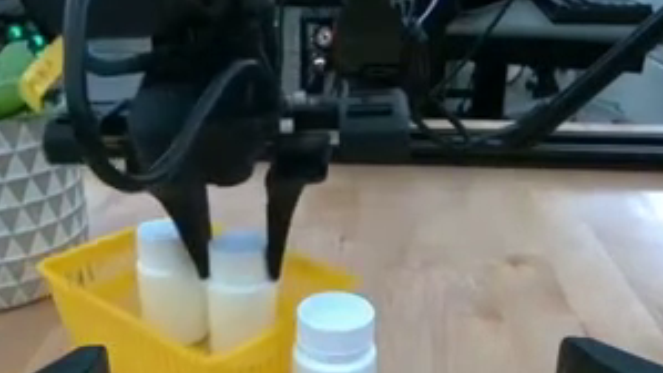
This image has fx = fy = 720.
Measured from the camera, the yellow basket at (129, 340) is 362 millimeters away.
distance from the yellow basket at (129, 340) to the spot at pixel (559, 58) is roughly 990 millimeters
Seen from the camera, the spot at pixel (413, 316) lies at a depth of 467 millimeters.
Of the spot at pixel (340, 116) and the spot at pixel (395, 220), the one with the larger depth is the spot at pixel (395, 220).
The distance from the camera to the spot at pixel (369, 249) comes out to 561 millimeters.
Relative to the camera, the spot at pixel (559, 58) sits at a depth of 1191 millimeters.
